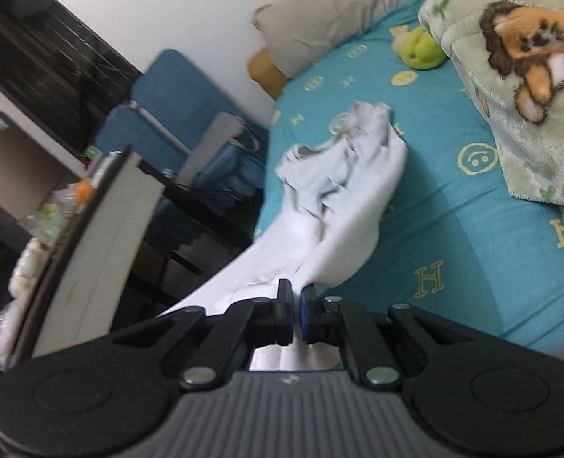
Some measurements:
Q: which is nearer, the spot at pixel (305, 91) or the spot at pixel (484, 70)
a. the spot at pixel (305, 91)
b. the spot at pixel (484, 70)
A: b.
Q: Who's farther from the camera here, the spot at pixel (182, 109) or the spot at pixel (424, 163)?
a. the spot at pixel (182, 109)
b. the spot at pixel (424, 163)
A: a.
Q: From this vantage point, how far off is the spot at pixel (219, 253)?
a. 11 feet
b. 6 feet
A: b.
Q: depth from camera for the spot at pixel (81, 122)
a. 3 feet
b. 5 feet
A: b.
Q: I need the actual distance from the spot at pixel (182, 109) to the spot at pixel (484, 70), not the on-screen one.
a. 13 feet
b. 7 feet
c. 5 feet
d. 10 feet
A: c.
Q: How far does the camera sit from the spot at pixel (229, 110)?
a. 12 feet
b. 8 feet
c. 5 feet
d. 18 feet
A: c.
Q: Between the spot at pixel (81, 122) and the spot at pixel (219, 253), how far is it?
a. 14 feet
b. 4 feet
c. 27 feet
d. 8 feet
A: b.
